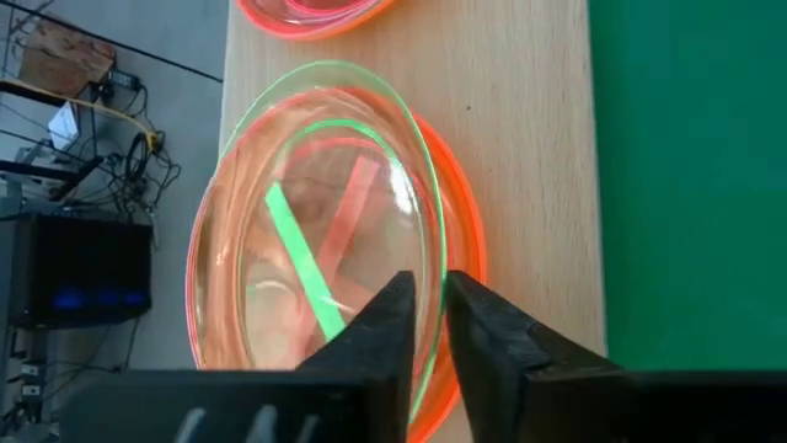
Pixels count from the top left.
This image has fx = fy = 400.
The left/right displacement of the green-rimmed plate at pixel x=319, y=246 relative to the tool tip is 4.3 cm to the left.
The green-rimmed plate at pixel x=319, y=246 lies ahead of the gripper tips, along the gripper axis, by 5.9 cm.
